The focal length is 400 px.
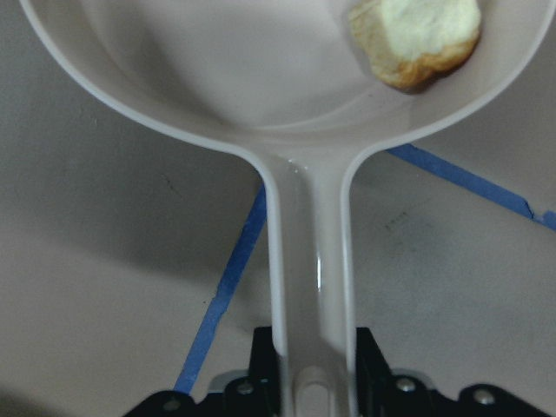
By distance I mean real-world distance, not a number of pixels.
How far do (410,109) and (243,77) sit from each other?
0.282 feet

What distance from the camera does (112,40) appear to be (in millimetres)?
192

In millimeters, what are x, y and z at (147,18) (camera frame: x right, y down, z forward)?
(-65, -94, 197)

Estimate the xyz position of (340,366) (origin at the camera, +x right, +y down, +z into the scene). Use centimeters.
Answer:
(2.1, 5.5, 14.1)

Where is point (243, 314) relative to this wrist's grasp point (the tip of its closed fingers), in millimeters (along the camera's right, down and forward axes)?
(-33, 2, 71)

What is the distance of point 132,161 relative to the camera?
21.5cm

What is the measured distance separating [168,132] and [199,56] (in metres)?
0.062

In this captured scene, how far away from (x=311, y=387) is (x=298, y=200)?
0.221 ft

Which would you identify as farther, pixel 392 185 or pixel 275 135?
pixel 392 185

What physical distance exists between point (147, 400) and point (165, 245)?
122 millimetres

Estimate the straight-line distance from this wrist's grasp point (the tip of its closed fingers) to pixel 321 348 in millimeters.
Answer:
18

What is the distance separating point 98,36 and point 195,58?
0.150 feet

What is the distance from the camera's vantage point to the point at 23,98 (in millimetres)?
205

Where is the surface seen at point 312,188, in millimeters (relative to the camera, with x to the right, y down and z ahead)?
(12, -8, 155)

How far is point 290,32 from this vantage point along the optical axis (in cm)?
21.0

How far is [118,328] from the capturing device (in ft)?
0.736

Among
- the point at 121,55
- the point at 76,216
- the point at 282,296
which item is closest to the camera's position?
the point at 282,296

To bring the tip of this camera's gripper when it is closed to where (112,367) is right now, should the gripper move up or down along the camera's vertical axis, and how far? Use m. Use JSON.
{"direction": "down", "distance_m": 0.031}

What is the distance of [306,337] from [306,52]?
0.145m

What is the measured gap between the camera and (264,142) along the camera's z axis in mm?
187

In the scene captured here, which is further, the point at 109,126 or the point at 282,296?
the point at 109,126

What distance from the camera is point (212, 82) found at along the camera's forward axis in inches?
8.20

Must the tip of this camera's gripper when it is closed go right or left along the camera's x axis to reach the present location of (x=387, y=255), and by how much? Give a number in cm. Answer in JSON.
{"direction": "right", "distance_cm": 5.0}

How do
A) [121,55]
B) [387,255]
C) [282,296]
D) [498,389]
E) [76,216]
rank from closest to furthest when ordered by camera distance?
[498,389], [282,296], [121,55], [76,216], [387,255]

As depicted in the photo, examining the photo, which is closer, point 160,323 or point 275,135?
point 275,135

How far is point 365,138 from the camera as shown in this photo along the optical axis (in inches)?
6.70

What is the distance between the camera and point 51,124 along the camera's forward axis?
208 mm
